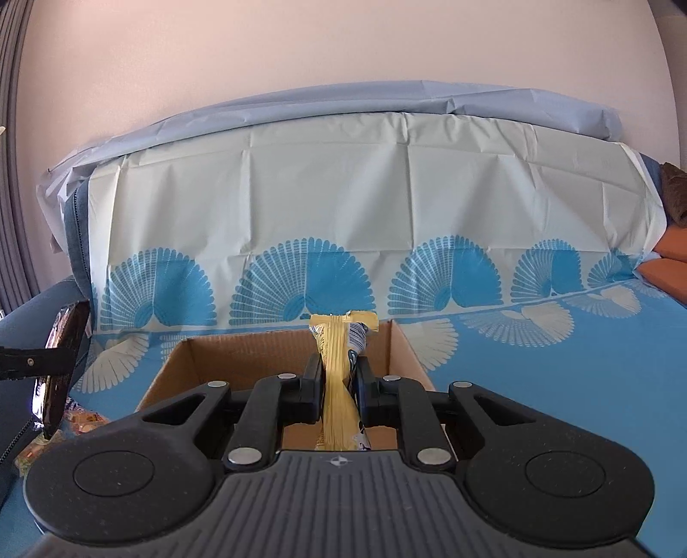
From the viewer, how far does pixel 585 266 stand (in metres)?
0.688

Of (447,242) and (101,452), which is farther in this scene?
(447,242)

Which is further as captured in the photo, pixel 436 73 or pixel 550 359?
pixel 436 73

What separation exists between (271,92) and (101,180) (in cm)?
46.2

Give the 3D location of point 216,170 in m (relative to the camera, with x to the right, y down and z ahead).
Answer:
(-0.245, -0.234, 0.580)

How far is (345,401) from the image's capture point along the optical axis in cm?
11.1

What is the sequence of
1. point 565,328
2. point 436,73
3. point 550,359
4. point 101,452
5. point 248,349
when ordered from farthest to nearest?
point 436,73 > point 565,328 > point 550,359 > point 248,349 > point 101,452

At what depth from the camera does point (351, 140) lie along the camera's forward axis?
0.604 m

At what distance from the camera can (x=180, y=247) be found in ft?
1.891

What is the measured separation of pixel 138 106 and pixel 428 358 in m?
0.927

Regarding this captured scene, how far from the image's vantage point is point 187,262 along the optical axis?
0.579 metres

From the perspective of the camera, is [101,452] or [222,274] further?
[222,274]

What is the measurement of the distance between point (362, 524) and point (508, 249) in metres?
0.743

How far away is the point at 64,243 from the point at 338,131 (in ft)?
2.279

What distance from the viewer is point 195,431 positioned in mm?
62

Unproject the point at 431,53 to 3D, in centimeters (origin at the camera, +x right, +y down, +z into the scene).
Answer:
(25.0, -63.3, 67.3)

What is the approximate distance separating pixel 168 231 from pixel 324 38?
2.010ft

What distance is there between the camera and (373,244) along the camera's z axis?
62.3cm

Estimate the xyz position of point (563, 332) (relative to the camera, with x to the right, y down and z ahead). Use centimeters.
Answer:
(45.8, 9.3, 53.6)

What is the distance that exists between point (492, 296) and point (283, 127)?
1.901 ft

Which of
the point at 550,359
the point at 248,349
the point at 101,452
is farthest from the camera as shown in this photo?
the point at 550,359

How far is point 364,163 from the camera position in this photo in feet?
1.994

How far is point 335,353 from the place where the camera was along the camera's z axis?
0.128m
